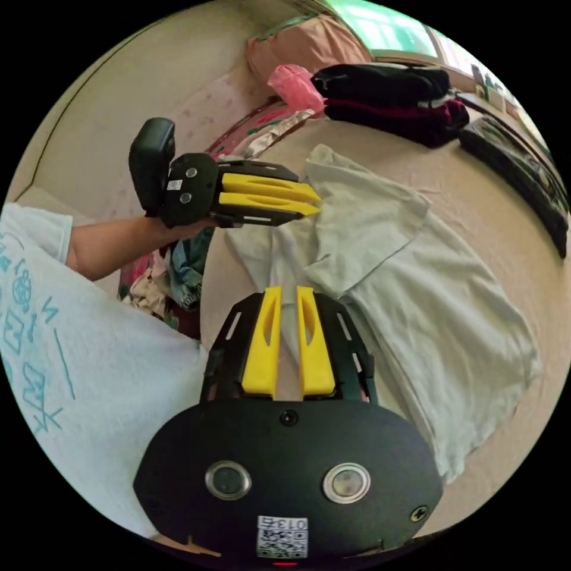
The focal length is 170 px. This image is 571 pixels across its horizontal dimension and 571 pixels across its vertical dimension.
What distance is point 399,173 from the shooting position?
200 mm

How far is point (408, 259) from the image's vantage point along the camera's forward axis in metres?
0.167

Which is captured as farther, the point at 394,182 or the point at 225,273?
the point at 225,273

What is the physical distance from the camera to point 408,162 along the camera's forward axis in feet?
0.644

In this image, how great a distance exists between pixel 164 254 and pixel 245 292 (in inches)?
15.18

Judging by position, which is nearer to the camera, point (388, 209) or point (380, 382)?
point (380, 382)

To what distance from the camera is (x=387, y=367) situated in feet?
0.486

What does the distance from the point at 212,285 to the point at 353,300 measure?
27.6 cm

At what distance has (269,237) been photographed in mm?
276

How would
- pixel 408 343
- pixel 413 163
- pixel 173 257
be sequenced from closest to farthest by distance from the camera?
pixel 408 343 → pixel 413 163 → pixel 173 257

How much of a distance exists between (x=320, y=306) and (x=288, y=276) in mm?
140

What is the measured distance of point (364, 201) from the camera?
0.719 ft

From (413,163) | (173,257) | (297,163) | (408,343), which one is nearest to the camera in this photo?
(408,343)

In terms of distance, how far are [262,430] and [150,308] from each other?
2.711ft

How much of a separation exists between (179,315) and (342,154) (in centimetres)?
66.2

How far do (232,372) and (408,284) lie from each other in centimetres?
19.4

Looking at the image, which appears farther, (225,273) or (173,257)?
(173,257)

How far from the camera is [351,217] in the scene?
22.2cm

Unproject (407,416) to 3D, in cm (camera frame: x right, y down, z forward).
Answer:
(13.1, 13.6, 11.8)

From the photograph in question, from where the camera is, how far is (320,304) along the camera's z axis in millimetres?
100

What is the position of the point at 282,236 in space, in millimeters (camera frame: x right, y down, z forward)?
(-6, -85, 255)

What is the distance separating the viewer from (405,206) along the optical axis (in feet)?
0.610

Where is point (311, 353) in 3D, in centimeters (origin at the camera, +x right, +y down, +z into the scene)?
(1.1, 2.9, 7.2)
